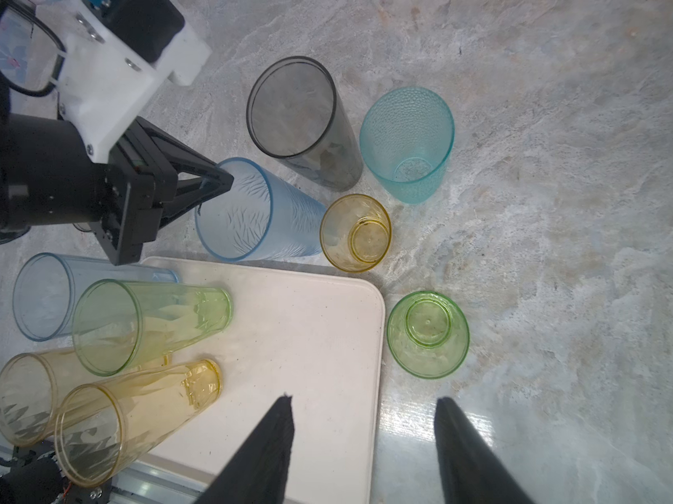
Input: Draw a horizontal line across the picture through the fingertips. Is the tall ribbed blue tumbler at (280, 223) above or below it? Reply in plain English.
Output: In the picture, the tall ribbed blue tumbler at (280, 223) is above the fingertips.
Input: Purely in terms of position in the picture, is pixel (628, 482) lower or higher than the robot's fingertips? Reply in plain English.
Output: In the picture, pixel (628, 482) appears lower than the robot's fingertips.
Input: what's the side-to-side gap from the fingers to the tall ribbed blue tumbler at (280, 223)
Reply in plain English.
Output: 78 mm left or so.
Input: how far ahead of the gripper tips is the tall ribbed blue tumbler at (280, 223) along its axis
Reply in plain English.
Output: 168 mm.
